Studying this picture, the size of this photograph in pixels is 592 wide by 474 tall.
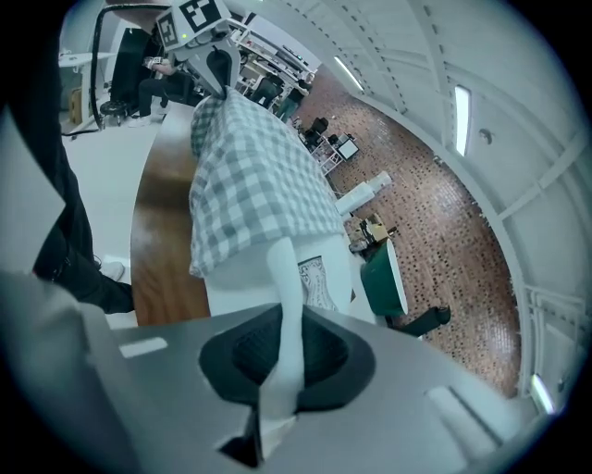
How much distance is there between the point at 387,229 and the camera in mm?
2564

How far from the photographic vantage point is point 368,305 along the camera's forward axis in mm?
2049

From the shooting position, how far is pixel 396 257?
2.355 m

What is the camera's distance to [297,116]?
5.253 meters

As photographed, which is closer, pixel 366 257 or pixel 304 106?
pixel 366 257

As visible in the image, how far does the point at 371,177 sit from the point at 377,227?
4.329ft

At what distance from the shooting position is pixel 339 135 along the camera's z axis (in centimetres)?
365.0

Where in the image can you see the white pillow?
(273, 268)

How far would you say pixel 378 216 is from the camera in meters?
2.718

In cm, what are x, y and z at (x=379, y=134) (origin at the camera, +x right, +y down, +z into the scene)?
(212.0, -247.0, 275.4)

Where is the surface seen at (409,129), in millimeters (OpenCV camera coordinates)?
(2624, -2395, 2214)

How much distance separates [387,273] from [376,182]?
1.763 meters

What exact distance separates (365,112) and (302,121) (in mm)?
2816

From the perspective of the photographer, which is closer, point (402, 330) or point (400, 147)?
point (402, 330)

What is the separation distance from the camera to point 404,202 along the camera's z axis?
234.3cm

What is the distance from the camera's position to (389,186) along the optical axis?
8.480 feet

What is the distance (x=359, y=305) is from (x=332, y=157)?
342.2 centimetres

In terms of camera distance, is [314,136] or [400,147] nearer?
[400,147]
